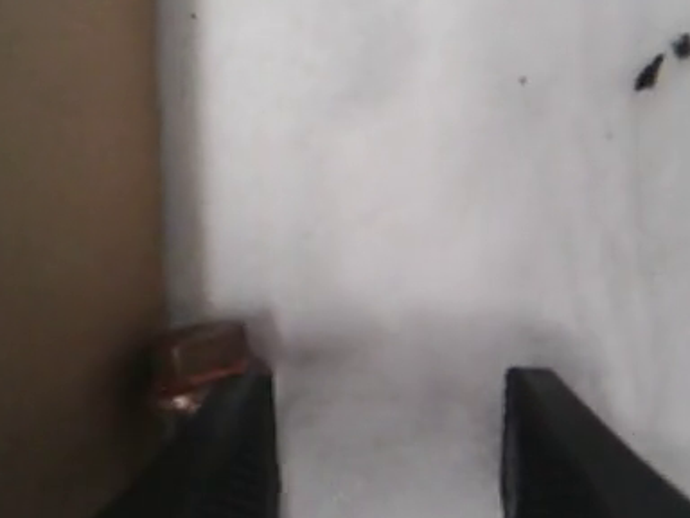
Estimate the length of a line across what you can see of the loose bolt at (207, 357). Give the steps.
True size ≈ 1.6 cm
Endpoints: (150, 386), (248, 337)
Size in the image = sqrt((248 - 150)^2 + (386 - 337)^2) = 110 px
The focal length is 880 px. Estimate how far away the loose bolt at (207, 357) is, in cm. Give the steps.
Distance = focal length * true size / size in the image = 880 * 1.6 / 110 = 12.8 cm
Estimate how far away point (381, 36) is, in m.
0.138
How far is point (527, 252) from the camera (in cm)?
13.2
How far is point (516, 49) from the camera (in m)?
0.134
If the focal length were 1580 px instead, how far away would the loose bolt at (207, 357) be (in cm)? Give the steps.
Distance = focal length * true size / size in the image = 1580 * 1.6 / 110 = 23.0 cm
